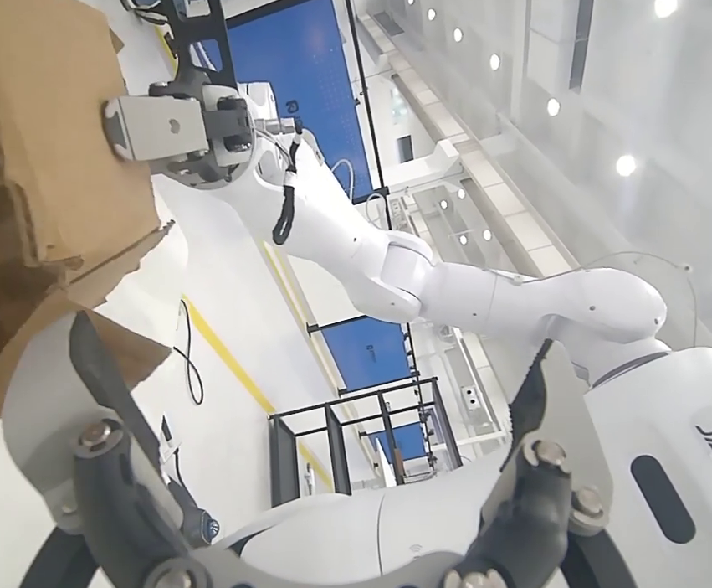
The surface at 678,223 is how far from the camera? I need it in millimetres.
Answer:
3502 mm.
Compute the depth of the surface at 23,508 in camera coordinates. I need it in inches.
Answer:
8.9 in.
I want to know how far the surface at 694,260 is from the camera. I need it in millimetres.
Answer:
3488 mm.
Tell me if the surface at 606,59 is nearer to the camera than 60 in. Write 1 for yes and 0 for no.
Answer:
0
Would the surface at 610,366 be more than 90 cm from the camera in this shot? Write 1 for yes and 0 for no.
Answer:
0
